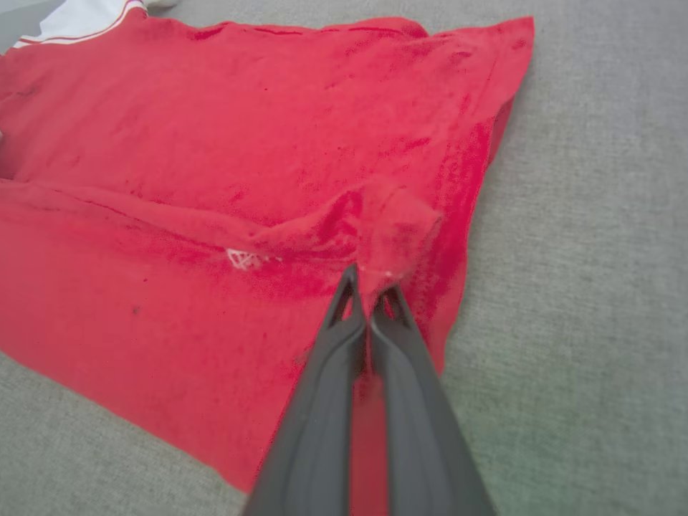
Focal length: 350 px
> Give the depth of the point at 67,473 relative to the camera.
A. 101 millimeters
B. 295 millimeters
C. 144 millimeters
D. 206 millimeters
C
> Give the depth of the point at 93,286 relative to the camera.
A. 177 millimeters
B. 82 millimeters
A
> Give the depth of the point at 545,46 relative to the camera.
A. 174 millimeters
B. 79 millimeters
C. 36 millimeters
A
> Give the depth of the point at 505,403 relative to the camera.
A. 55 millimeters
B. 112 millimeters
B
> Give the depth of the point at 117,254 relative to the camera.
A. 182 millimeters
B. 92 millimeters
A
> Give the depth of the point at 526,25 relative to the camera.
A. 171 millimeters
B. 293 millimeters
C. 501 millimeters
A
